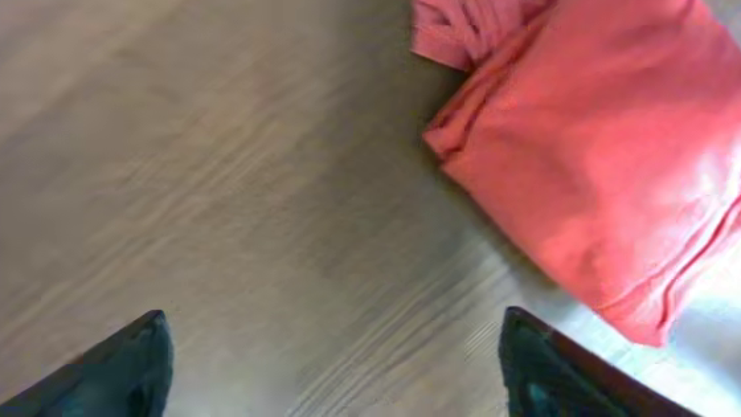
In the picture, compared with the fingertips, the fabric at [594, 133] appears higher.
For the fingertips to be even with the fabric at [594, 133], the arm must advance 163mm.
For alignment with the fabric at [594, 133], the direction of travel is right.
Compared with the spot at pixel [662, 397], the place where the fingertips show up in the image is higher.
